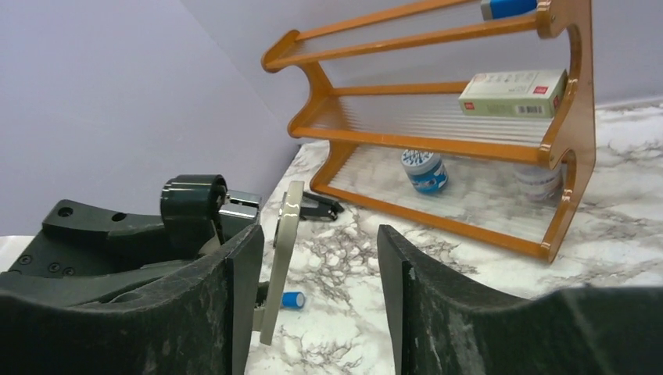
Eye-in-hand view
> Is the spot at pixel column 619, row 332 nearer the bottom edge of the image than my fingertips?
Yes
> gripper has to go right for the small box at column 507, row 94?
Yes
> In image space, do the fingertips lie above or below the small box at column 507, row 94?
Below
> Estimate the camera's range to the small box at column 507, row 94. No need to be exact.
~16 inches
